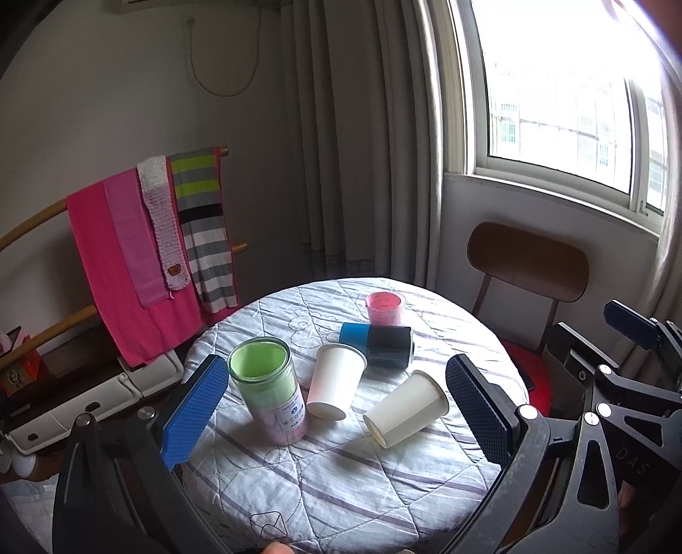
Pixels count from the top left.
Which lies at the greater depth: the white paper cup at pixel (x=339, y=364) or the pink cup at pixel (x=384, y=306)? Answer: My answer is the pink cup.
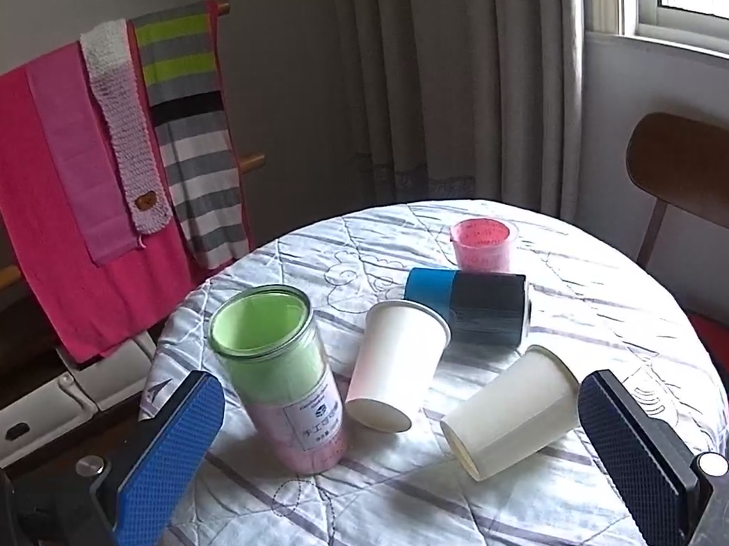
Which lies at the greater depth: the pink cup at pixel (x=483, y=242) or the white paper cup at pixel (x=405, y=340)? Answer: My answer is the pink cup.
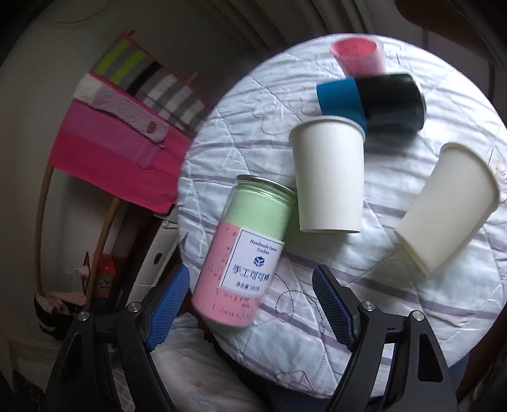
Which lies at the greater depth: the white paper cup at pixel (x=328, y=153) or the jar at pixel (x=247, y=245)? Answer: My answer is the jar.
